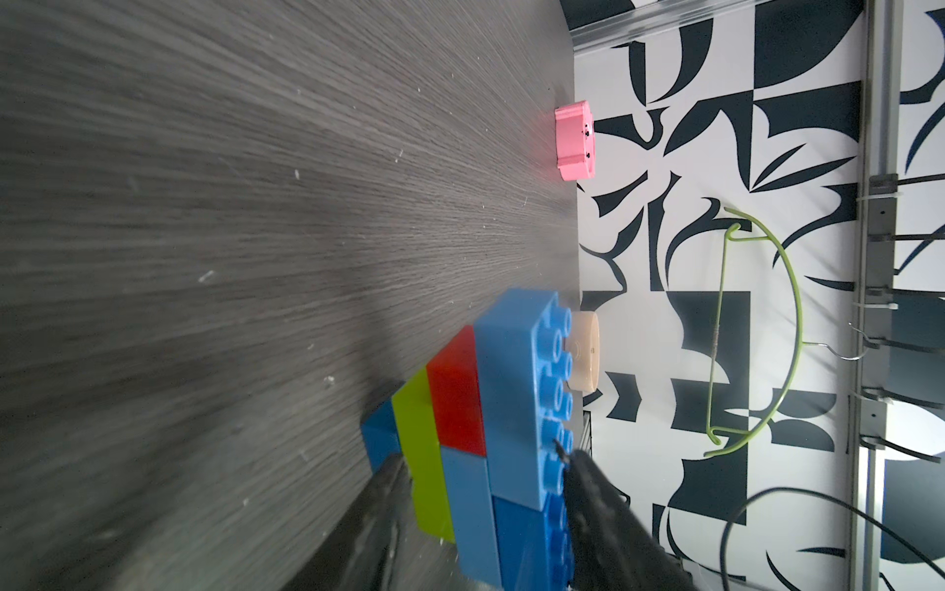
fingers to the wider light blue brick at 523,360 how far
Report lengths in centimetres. 3.2cm.
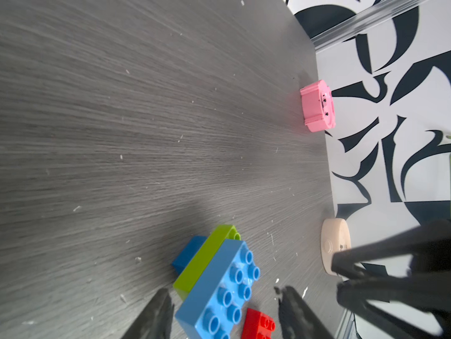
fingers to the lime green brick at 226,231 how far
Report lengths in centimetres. 7.0cm.
